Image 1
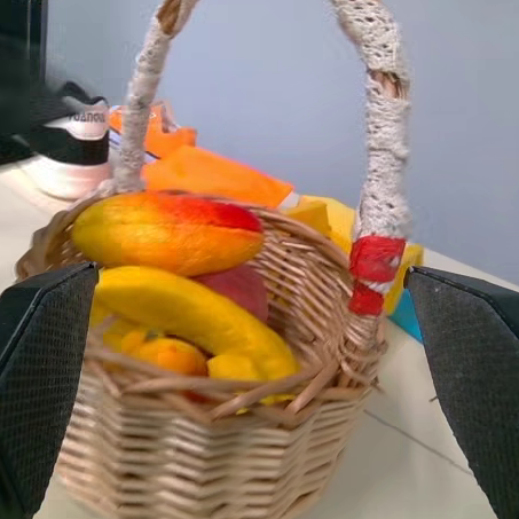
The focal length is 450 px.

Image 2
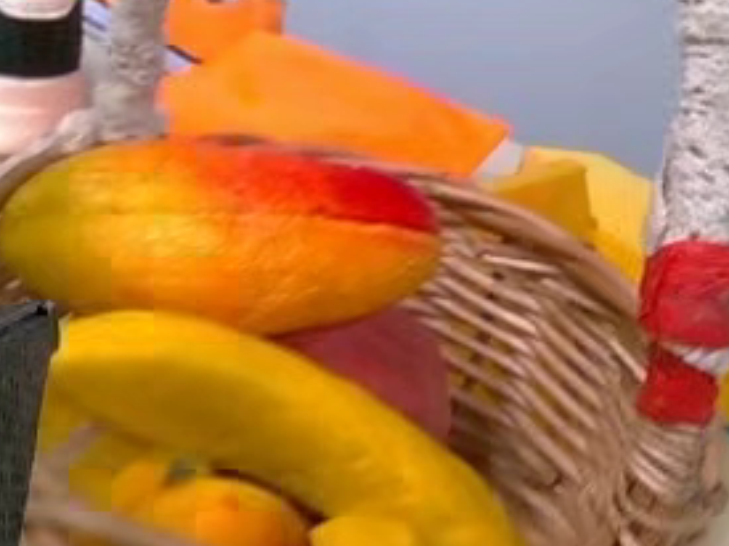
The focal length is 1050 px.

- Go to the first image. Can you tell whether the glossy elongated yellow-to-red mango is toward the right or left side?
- left
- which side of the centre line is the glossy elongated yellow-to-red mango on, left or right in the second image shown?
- left
